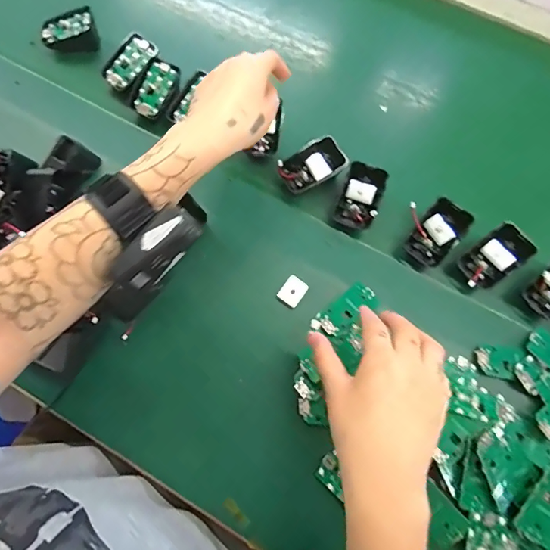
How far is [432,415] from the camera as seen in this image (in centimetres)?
32.2

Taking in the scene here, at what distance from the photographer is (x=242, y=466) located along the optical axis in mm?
491

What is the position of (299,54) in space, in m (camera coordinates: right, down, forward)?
(0.032, -0.287, 0.544)

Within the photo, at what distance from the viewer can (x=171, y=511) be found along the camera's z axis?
0.399 meters

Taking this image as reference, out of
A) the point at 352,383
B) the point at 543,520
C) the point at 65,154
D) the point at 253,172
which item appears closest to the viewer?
the point at 352,383

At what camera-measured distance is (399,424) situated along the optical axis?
312 millimetres

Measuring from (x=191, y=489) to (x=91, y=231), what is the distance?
1.060ft

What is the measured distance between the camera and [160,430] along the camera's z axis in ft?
1.666

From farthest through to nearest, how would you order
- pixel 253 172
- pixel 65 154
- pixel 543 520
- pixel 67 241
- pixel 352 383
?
pixel 253 172, pixel 65 154, pixel 543 520, pixel 352 383, pixel 67 241

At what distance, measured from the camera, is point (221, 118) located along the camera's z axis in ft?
1.121

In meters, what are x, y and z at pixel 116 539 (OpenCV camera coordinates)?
(-0.105, 0.172, 0.292)

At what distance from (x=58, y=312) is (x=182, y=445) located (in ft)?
0.872

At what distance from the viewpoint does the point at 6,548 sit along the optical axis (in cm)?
20.9

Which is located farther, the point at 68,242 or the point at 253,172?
the point at 253,172

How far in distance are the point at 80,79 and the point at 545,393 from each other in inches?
24.65

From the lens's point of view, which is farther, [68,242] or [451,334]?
[451,334]

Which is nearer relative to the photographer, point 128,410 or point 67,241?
point 67,241

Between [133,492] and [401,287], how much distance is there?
1.063ft

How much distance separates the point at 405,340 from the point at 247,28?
0.455 metres

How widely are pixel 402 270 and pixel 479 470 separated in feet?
0.633

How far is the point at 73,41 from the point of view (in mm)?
503

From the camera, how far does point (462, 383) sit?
1.402ft

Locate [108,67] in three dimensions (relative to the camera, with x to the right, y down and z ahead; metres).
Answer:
(-0.202, -0.251, 0.491)
